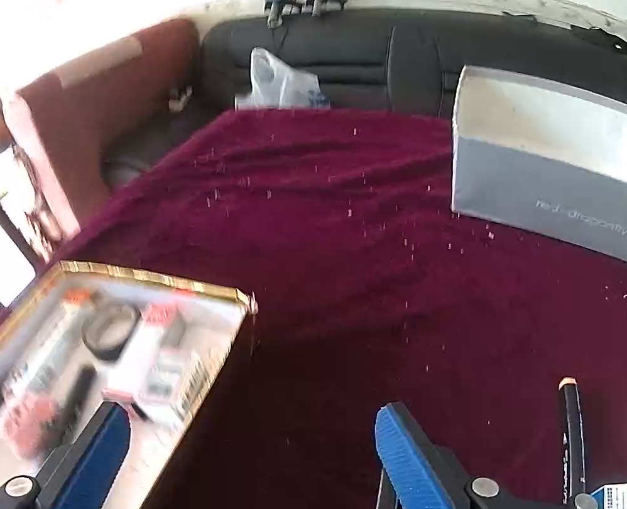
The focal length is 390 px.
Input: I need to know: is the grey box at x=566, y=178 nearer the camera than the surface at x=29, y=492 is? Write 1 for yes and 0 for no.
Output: 0
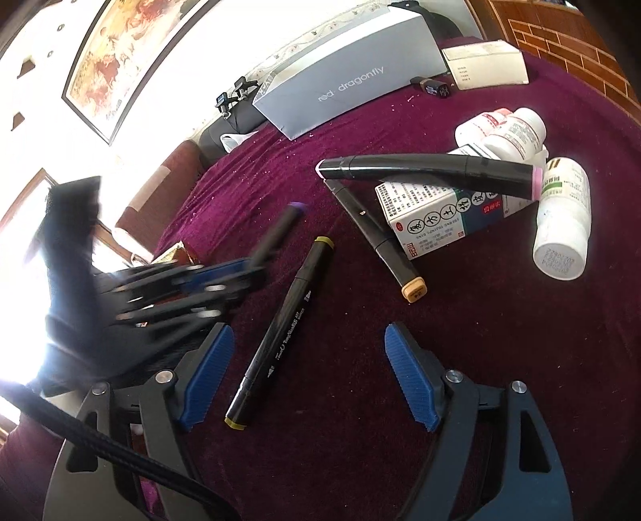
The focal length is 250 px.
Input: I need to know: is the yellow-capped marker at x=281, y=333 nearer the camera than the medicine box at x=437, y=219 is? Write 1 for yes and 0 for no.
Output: 0
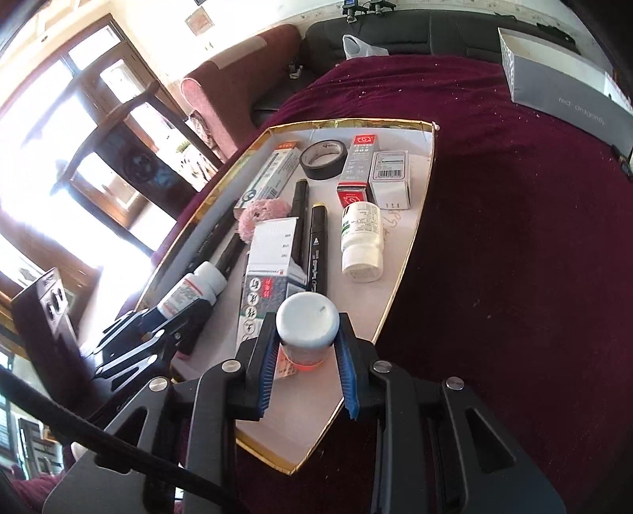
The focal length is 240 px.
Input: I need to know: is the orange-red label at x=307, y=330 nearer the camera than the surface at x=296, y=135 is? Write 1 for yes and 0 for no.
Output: 1
